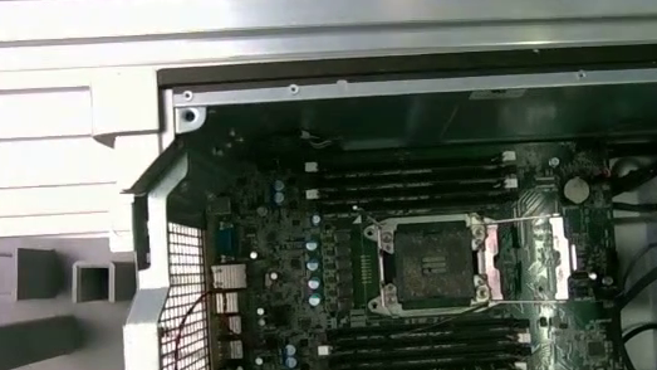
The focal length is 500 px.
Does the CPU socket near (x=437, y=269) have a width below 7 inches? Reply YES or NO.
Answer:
YES
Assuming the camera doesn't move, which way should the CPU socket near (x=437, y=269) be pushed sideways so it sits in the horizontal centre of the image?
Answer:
left
